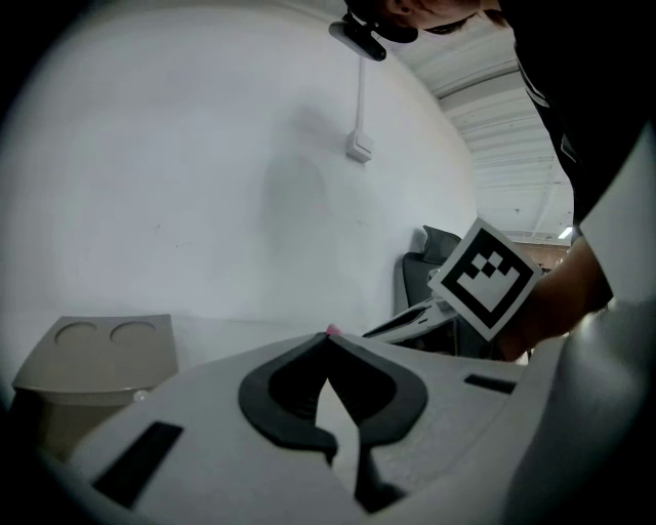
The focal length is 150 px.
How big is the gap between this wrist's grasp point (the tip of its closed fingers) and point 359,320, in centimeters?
44.0

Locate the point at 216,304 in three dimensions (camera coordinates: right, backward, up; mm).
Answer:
(-264, -325, -102)

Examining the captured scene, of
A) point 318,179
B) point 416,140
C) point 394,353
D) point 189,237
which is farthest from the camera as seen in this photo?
point 416,140

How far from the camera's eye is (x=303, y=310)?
0.425m

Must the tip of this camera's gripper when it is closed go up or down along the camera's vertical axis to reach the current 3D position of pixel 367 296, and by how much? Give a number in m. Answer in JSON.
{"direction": "down", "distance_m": 0.066}

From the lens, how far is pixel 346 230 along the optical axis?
18.19 inches

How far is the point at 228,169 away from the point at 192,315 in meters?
0.359

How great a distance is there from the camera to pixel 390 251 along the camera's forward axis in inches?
21.53

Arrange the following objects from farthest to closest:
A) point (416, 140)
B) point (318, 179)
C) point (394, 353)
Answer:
point (416, 140) > point (318, 179) > point (394, 353)

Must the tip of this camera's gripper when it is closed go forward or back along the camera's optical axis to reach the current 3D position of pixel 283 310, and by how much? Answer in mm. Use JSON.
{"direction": "forward", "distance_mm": 290}

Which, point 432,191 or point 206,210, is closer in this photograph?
point 206,210

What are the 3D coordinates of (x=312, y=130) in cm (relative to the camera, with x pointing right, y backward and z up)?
(-3.8, -36.0, 37.2)

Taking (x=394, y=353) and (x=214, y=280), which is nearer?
(x=394, y=353)

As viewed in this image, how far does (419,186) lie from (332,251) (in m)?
0.530

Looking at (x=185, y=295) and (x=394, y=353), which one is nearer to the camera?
(x=394, y=353)

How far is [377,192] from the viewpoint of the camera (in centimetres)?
49.4

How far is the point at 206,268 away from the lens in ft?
1.014

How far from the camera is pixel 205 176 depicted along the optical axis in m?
0.274

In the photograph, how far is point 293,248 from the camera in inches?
15.63

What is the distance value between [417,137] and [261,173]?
74.3 cm

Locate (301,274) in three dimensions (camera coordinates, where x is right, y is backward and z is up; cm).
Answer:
(-6.4, -41.3, -3.3)

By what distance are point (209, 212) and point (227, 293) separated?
19.5 cm

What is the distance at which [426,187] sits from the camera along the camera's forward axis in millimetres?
618

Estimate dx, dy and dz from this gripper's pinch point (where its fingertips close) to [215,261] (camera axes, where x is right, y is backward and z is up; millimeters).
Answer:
(-264, -208, 54)

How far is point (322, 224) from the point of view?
42.6 centimetres

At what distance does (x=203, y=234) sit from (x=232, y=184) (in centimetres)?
13.4

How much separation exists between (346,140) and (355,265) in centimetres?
39.8
